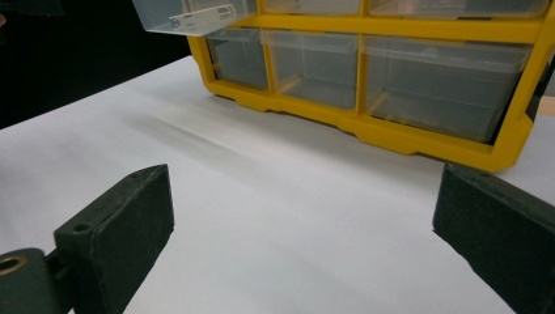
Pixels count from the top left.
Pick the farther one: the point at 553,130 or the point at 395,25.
point at 553,130
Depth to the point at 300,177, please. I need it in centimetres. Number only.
26.9
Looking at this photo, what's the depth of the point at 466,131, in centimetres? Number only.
24.1
